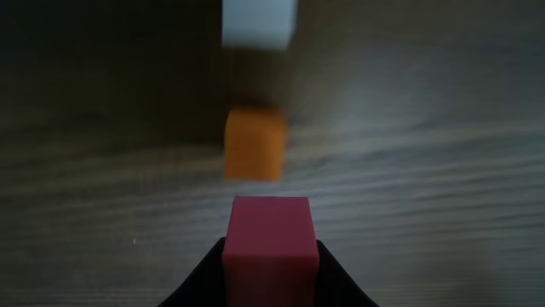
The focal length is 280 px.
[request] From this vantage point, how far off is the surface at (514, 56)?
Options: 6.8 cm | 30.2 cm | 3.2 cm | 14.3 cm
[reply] 14.3 cm
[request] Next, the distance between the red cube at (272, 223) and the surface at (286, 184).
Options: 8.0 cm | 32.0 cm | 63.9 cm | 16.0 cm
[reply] 8.0 cm
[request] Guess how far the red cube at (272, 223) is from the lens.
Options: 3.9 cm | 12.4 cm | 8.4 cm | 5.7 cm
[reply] 8.4 cm
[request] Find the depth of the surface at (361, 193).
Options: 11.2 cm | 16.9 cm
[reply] 16.9 cm
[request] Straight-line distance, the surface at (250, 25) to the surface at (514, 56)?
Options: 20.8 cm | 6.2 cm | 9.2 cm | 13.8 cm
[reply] 13.8 cm
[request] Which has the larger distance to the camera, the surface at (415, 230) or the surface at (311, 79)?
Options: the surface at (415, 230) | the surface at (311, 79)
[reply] the surface at (415, 230)
